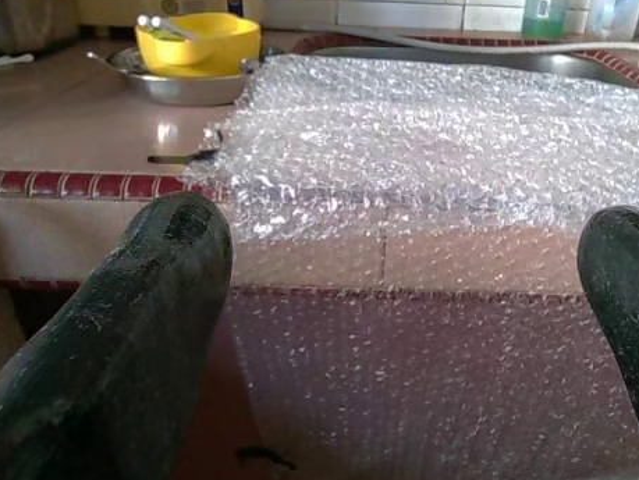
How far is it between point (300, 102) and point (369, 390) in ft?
0.755

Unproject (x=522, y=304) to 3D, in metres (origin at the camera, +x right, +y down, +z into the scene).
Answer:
(0.135, 0.043, 0.366)

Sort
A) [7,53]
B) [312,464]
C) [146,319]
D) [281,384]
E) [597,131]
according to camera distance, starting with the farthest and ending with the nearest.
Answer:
[7,53], [312,464], [281,384], [597,131], [146,319]

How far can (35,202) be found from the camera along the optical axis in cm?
37.2

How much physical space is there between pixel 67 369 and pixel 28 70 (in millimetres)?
616

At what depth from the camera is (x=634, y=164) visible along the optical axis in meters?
0.344

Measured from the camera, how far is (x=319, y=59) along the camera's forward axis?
0.464 meters

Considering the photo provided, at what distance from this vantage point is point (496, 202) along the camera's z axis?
32.8 centimetres

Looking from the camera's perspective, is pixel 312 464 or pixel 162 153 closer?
pixel 162 153

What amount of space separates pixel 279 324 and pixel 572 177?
226 millimetres

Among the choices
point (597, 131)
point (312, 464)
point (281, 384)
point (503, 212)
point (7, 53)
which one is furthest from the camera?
point (7, 53)

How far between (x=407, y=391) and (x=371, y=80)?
24.9 cm

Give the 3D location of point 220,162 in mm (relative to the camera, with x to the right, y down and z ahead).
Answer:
(-63, -50, 359)

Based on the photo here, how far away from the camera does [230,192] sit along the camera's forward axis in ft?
1.131

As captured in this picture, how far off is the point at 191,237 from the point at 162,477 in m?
0.033

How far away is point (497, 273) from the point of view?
13.75 inches

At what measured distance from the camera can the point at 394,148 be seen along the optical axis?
0.362 m

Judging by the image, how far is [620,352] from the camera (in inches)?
3.38

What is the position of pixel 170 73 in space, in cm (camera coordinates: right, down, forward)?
(-12.4, -14.0, 46.9)

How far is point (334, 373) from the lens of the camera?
440 millimetres

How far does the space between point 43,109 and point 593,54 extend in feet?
2.168

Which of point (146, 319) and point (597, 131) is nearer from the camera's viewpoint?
point (146, 319)

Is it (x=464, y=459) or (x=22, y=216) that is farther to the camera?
(x=464, y=459)
